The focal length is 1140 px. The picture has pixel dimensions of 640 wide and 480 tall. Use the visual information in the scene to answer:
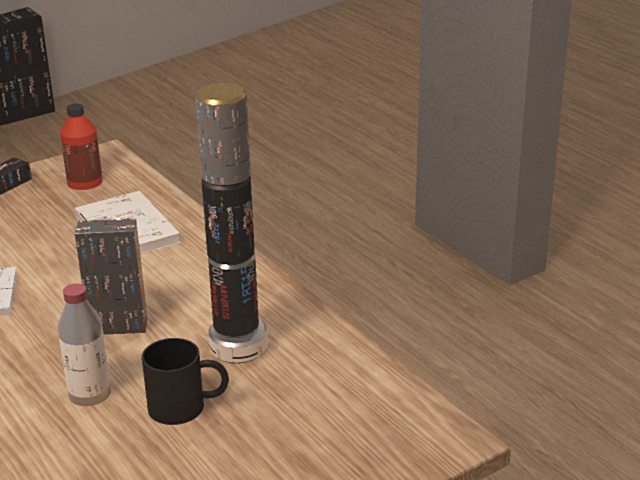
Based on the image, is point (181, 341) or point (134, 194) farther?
point (134, 194)

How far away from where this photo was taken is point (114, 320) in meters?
1.684

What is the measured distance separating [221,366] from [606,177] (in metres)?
2.630

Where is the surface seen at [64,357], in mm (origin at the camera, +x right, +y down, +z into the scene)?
(-341, 157, 1521)

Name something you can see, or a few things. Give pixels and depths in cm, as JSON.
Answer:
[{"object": "mug", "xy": [177, 386], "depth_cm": 148.3}, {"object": "can", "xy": [228, 222], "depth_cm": 152.2}]

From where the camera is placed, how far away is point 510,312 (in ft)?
10.400

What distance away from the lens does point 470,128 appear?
10.570 ft

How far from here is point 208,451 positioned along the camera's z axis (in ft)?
4.810

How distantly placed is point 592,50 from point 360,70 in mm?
1018

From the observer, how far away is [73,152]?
2.062 m

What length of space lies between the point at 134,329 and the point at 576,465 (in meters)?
1.327

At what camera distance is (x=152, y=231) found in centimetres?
192.3

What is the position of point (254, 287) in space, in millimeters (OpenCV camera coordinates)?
(-92, 67, 1599)

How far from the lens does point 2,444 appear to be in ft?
4.871

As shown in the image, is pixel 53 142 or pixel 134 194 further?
pixel 53 142

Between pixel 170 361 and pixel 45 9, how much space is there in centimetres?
312.5

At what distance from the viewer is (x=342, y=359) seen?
5.359ft

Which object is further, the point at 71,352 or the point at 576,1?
the point at 576,1
